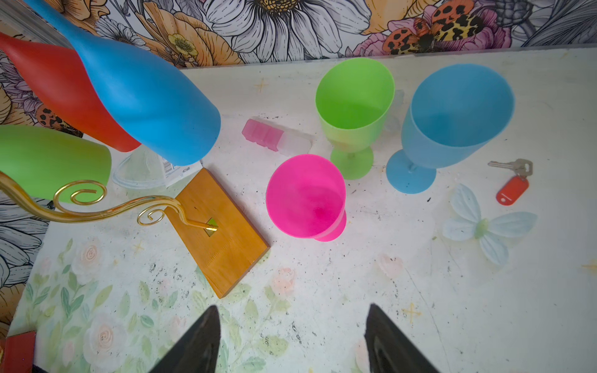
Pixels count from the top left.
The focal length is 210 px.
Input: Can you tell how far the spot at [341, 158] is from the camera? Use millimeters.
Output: That's 381mm.
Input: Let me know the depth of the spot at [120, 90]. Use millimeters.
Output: 168mm, roughly.
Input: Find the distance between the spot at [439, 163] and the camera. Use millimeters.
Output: Roughly 223mm from the viewpoint.
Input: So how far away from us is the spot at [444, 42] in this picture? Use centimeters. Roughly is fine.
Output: About 38cm.
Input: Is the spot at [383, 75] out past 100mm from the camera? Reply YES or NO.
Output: YES
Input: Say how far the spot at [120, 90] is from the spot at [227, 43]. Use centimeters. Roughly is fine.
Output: Estimated: 40cm.
